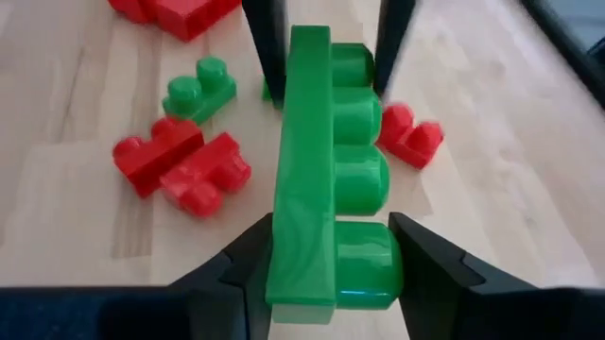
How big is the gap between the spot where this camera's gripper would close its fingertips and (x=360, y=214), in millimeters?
11

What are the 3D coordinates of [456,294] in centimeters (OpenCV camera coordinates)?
(3.1, 2.5, 6.3)

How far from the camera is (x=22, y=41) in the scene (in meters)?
0.288

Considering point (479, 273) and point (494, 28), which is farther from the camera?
point (494, 28)

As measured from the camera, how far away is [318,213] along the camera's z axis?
9.2 cm

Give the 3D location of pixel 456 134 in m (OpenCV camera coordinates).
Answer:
(0.163, -0.041, 0.330)

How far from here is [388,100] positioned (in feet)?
1.102

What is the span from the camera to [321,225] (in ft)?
0.294

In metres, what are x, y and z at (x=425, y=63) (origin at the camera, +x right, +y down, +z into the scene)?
(0.150, -0.135, 0.379)

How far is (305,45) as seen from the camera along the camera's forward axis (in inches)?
5.49

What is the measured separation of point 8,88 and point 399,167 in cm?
35.4

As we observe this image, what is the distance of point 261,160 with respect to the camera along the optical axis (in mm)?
273

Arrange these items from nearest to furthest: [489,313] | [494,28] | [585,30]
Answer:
1. [489,313]
2. [494,28]
3. [585,30]

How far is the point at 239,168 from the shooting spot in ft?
0.784

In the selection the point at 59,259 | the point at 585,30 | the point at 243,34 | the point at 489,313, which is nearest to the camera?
the point at 489,313

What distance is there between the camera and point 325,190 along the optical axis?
9.7 cm

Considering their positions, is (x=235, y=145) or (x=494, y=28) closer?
(x=235, y=145)

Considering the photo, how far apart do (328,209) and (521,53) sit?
1.590 feet

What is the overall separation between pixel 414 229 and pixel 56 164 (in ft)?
0.893

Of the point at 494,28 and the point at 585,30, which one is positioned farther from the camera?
the point at 585,30

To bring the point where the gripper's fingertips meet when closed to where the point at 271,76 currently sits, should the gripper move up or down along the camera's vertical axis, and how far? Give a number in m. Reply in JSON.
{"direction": "up", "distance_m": 0.062}

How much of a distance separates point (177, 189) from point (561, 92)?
0.483 m

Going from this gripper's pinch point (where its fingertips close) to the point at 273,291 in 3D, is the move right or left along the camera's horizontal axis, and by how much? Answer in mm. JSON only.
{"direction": "left", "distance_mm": 19}

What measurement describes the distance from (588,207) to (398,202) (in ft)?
0.693

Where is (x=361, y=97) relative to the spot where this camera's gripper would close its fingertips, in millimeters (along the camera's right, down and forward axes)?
(13, -49, 18)

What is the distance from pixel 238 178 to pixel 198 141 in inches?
1.72

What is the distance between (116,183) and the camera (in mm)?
239
